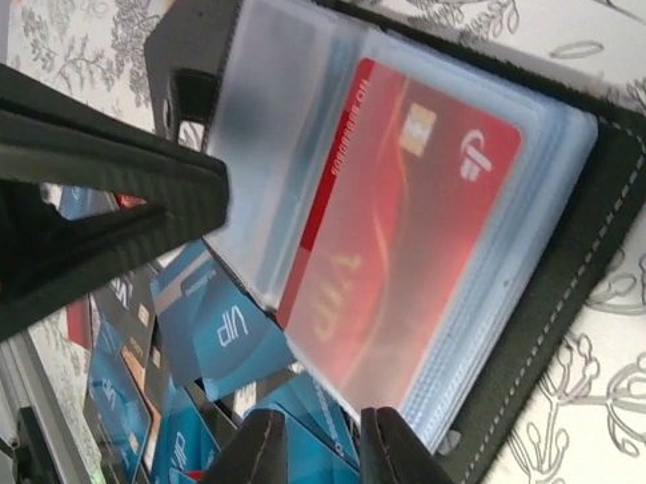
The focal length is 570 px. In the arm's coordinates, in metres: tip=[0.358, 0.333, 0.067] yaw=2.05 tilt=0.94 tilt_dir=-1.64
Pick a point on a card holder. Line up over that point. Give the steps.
Card holder: at (612, 202)
Spot straight below the gripper: (509, 381)
Offset right in the image ≈ 0.023 m
Offset up in the image ≈ 0.039 m
Image right, in the arm's axes = (cos(yaw), sin(yaw)) = (cos(2.05), sin(2.05)) = (-0.461, 0.887)
Image up, in the arm's axes = (-sin(yaw), cos(yaw)) = (-0.887, -0.461)
Move = offset right · image right + offset up · image up = 0.023 · (-0.461, 0.887) + 0.039 · (-0.887, -0.461) = (-0.045, 0.002) m
Target = tip + move = (0.358, 0.333) + (-0.045, 0.002) = (0.313, 0.335) m
Distance to move = √((-0.045)² + 0.002²) = 0.045 m
Lined up to begin with (within 0.02 m)? 0.045 ≥ 0.02, so no
